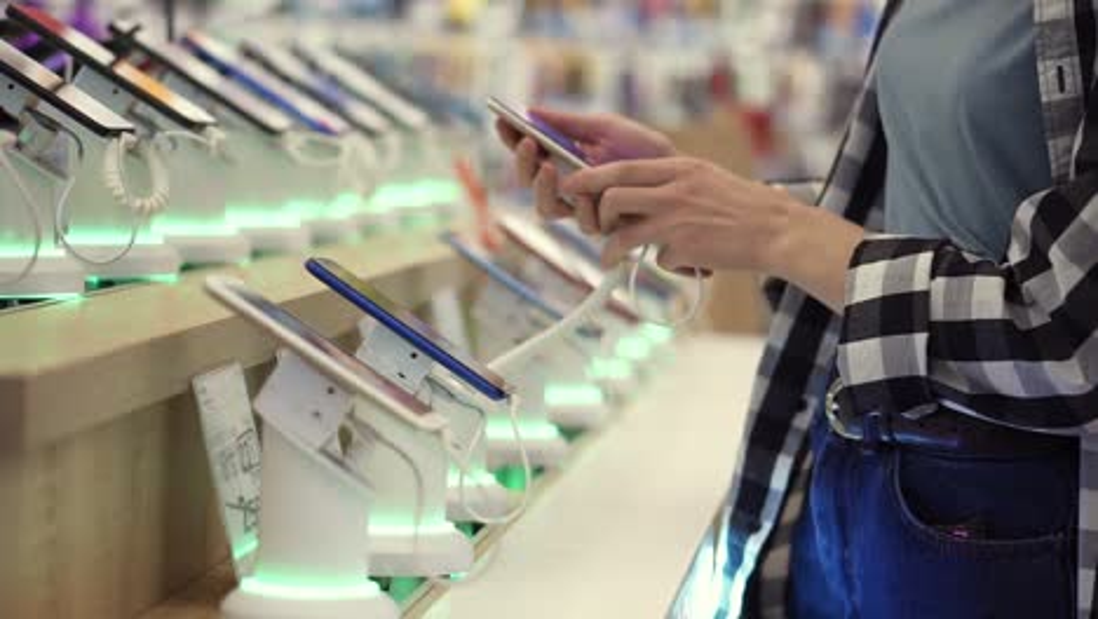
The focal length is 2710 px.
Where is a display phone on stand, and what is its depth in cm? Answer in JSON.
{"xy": [320, 352], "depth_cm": 147.8}
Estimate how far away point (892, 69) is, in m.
1.782
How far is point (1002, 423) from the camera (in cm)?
165.5
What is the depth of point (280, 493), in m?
1.519
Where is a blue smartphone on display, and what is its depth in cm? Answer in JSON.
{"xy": [407, 327], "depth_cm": 161.8}
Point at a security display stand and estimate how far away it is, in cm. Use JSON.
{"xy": [104, 209], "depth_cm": 172.4}
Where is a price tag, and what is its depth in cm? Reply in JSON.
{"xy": [233, 458], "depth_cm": 161.6}
